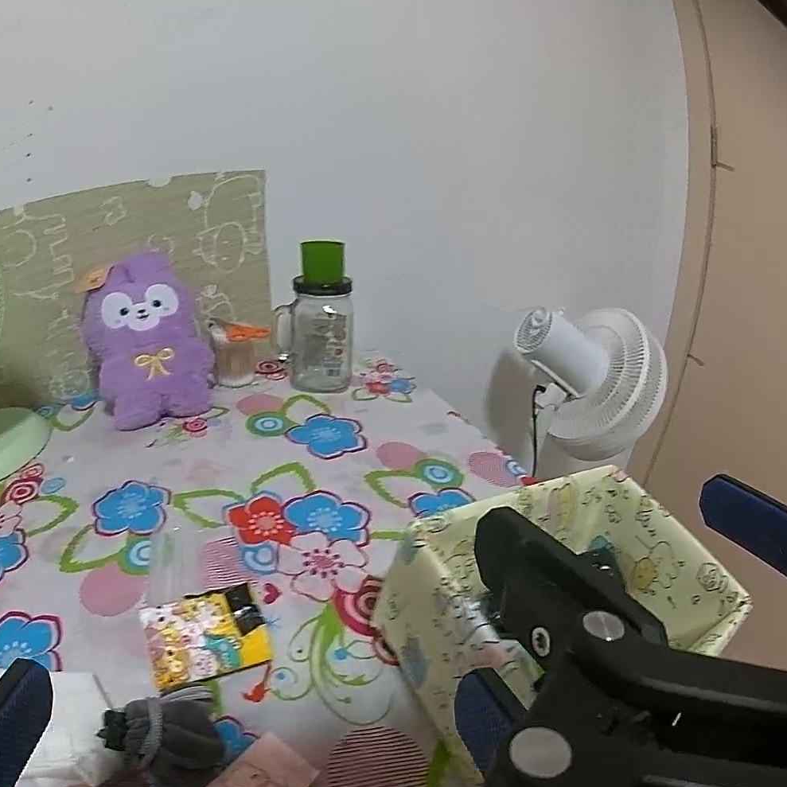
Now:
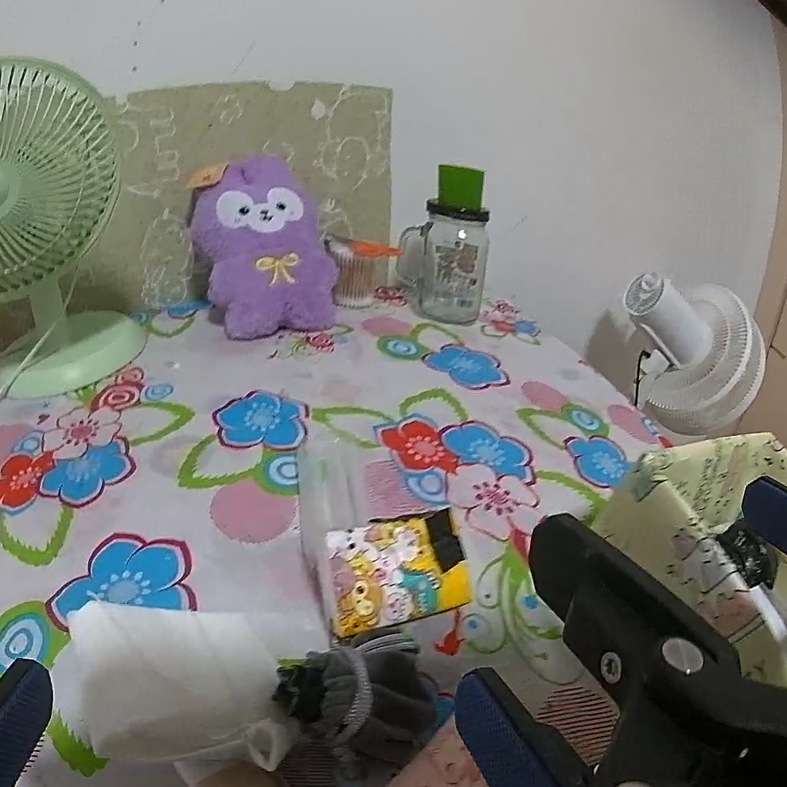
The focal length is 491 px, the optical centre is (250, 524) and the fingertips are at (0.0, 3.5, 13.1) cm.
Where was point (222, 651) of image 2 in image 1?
[63, 700]
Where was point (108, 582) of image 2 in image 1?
[2, 651]
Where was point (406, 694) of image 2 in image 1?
[197, 733]
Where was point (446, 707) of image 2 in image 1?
[244, 743]
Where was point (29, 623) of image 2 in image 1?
out of view
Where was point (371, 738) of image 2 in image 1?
[166, 766]
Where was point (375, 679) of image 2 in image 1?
[171, 721]
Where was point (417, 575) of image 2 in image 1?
[219, 639]
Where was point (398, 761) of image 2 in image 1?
[196, 785]
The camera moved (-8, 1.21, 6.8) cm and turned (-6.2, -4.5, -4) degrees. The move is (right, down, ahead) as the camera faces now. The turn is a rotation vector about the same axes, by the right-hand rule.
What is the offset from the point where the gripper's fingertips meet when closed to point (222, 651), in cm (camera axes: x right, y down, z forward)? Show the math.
Same point in image 1: (63, 700)
Lens distortion: too large to triangulate
Estimated depth ~ 20.5 cm
Right of the camera = (x - centre x) * depth / focal length = (222 - 250) * 20.5 / 491 = -1.2 cm
Down from the camera = (y - centre y) * depth / focal length = (651 - 524) * 20.5 / 491 = 5.3 cm
Offset = (right, down, depth) - fingertips = (-1.2, 5.3, 20.5) - (0.0, 3.5, 13.1) = (-1.2, 1.8, 7.4) cm
Between the fingers? no
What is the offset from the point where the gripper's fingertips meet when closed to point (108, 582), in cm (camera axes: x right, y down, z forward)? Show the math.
Same point in image 1: (2, 651)
Lens distortion: too large to triangulate
Estimated depth ~ 27.1 cm
Right of the camera ~ -8.1 cm
Down from the camera ~ 3.3 cm
Offset = (right, down, depth) - fingertips = (-8.1, 3.3, 27.1) - (0.0, 3.5, 13.1) = (-8.1, -0.2, 14.0) cm
Between the fingers? no
